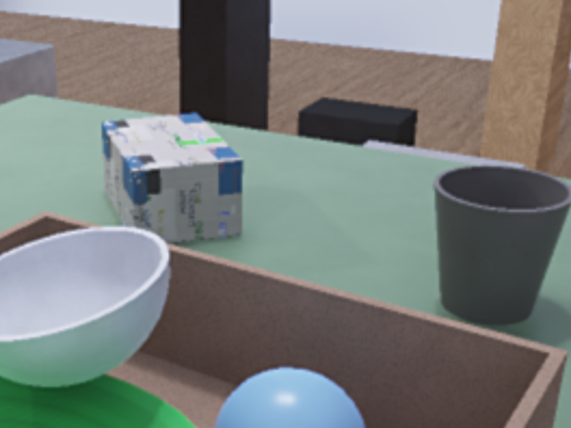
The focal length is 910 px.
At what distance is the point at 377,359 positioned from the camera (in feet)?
1.47

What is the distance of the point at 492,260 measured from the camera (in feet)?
1.83

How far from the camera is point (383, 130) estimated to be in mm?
2546

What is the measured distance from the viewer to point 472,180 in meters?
0.61

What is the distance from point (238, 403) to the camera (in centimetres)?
38.2
